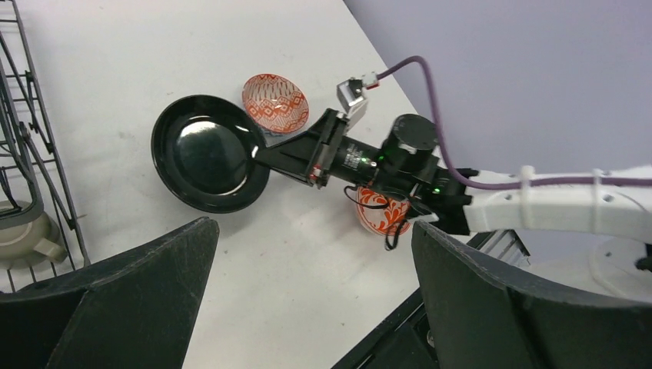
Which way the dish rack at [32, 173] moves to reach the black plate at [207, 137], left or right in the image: right.
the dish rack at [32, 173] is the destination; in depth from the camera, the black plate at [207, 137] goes closer
